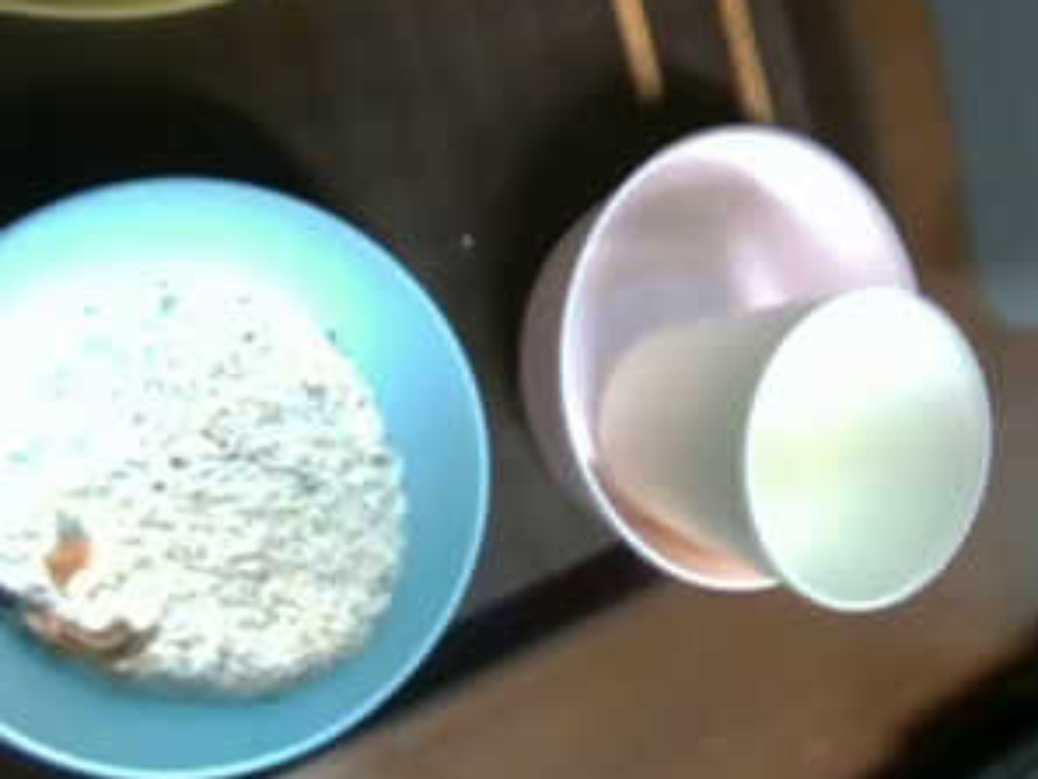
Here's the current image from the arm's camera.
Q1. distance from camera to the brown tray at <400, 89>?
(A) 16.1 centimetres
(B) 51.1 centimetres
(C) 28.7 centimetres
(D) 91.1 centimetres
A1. C

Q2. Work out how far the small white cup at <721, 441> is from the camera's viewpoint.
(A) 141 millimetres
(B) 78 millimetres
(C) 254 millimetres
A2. C

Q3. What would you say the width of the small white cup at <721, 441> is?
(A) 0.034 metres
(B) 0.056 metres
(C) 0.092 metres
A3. C

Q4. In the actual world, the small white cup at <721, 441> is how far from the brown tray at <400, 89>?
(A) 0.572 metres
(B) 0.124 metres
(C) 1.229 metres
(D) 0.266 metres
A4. B

